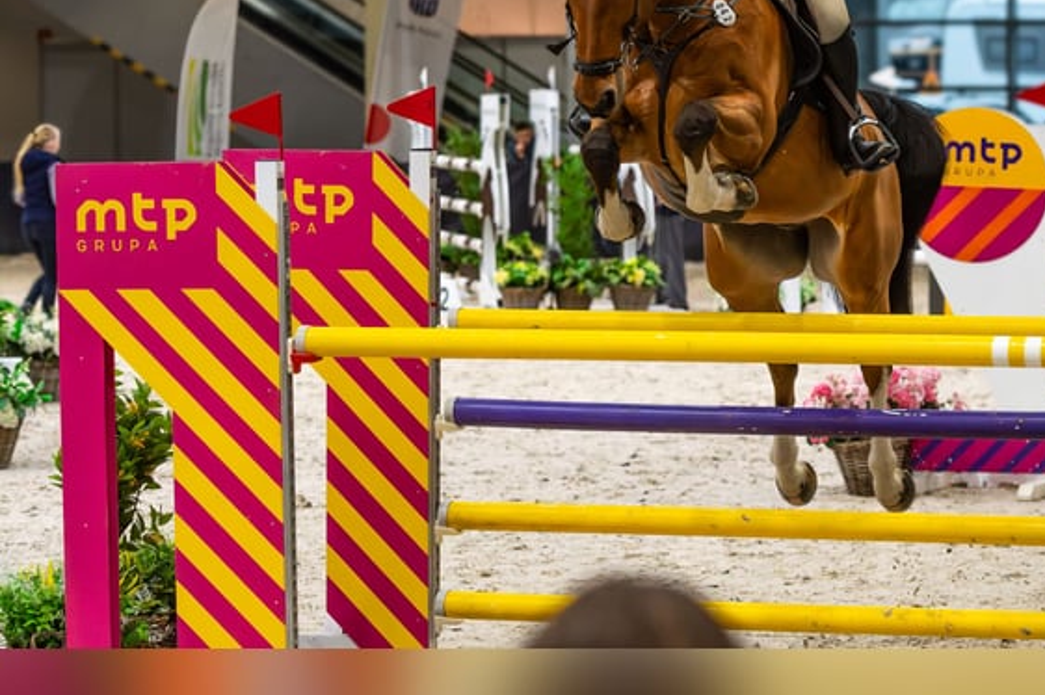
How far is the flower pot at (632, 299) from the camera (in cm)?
2568.7
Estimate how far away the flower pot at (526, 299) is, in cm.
2568.7
